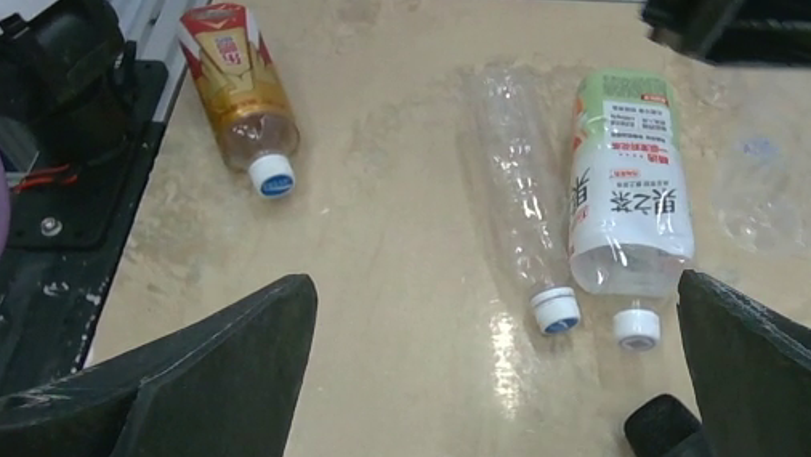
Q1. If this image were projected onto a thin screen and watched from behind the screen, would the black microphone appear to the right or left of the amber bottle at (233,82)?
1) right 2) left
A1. 2)

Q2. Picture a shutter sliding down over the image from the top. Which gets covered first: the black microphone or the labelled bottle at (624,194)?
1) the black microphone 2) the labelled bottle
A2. 2)

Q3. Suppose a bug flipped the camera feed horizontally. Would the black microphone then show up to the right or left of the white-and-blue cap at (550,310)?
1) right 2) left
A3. 2)

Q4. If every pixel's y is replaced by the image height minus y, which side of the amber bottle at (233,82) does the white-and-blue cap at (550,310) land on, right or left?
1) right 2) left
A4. 1)

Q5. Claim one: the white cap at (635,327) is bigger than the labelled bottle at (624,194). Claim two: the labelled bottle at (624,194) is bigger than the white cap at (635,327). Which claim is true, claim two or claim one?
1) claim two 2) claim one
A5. 1)

